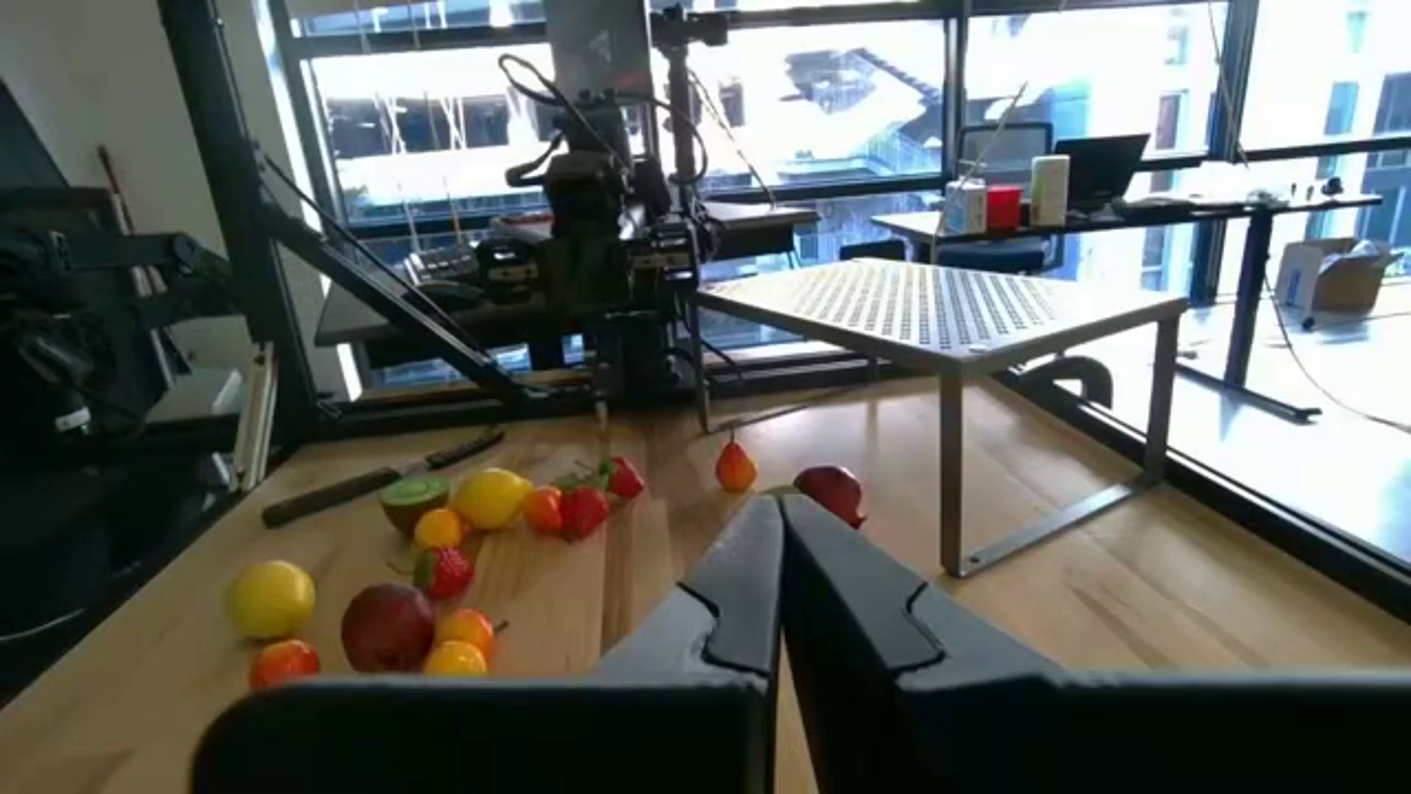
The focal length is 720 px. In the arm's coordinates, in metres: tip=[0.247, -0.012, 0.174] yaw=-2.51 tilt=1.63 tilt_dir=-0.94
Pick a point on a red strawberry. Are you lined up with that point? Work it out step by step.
Red strawberry: at (444, 574)
Going straight down, the gripper lands: below the image
Error right in the image ~ -0.195 m
Error up in the image ~ 0.283 m
Image right, in the arm's axes = (cos(yaw), sin(yaw)) = (cos(-2.51), sin(-2.51)) = (-0.807, -0.590)
Image up, in the arm's axes = (-sin(yaw), cos(yaw)) = (0.590, -0.807)
Move = error right * image right + error up * image up = -0.195 * (-0.807, -0.590) + 0.283 * (0.590, -0.807) = (0.324, -0.113) m
Goal = tip + move = (0.247, -0.012) + (0.324, -0.113) = (0.571, -0.125) m
Distance to move = sqrt(0.324**2 + (-0.113)**2) = 0.343 m
Lined up (within 0.02 m)? 0.343 >= 0.02, so no
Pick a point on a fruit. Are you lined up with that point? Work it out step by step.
Fruit: at (272, 587)
Going straight down, the gripper lands: below the image
Error right in the image ~ -0.279 m
Error up in the image ~ 0.251 m
Image right, in the arm's axes = (cos(yaw), sin(yaw)) = (cos(-2.51), sin(-2.51)) = (-0.807, -0.590)
Image up, in the arm's axes = (-sin(yaw), cos(yaw)) = (0.590, -0.807)
Move = error right * image right + error up * image up = -0.279 * (-0.807, -0.590) + 0.251 * (0.590, -0.807) = (0.373, -0.038) m
Goal = tip + move = (0.247, -0.012) + (0.373, -0.038) = (0.620, -0.050) m
Distance to move = sqrt(0.373**2 + (-0.038)**2) = 0.375 m
Lined up (within 0.02 m)? 0.375 >= 0.02, so no
